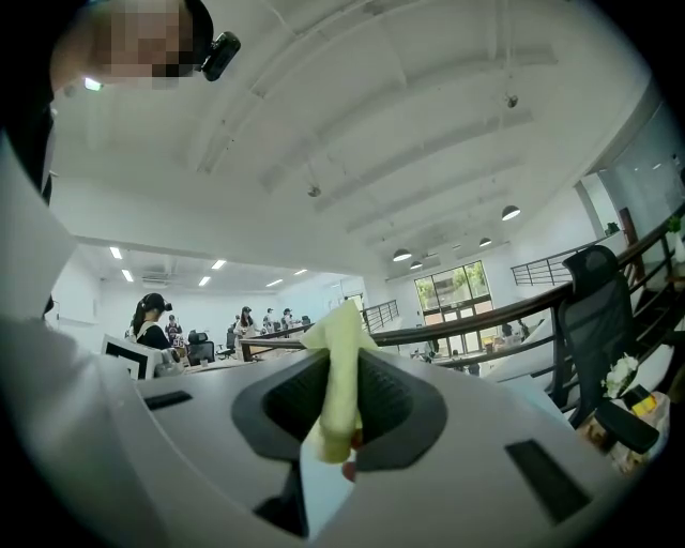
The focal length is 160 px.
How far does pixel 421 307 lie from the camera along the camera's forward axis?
615.6cm

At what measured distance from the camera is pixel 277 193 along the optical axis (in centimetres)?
291.2

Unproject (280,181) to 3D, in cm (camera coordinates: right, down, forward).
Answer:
(-112.8, -153.2, 263.3)

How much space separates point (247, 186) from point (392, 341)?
3.150m

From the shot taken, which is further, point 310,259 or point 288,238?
point 310,259

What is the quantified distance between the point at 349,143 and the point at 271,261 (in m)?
2.445

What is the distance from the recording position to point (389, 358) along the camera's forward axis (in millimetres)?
78

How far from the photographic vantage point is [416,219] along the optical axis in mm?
4875

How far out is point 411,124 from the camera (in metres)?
2.080

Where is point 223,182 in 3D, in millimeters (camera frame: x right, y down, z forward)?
(-1932, -1333, 2060)

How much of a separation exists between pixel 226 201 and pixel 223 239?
65.1cm

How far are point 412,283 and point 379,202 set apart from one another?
405.4 centimetres

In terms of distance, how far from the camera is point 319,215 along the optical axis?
400.3 cm

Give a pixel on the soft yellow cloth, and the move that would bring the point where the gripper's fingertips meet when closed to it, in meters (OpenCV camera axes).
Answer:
[340,353], offset (0.006, 0.002, -0.016)

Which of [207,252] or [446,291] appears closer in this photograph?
[207,252]

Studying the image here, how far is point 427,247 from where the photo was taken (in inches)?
240.95

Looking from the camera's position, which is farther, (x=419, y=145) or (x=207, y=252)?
(x=419, y=145)

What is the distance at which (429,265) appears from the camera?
20.233 ft
